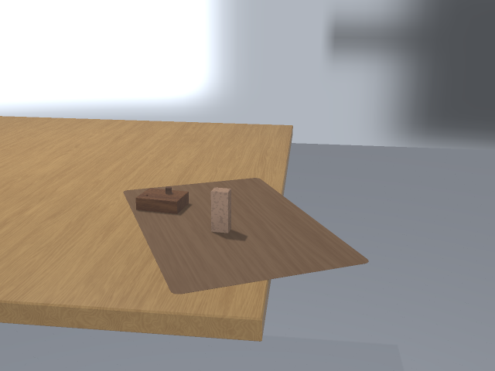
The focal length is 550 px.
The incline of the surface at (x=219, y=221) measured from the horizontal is 90 deg.
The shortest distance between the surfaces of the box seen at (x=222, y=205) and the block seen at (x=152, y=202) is 87 millimetres.
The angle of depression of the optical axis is 18 deg.
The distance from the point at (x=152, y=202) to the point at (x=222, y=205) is 152 millimetres.
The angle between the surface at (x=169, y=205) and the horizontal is 90 deg.
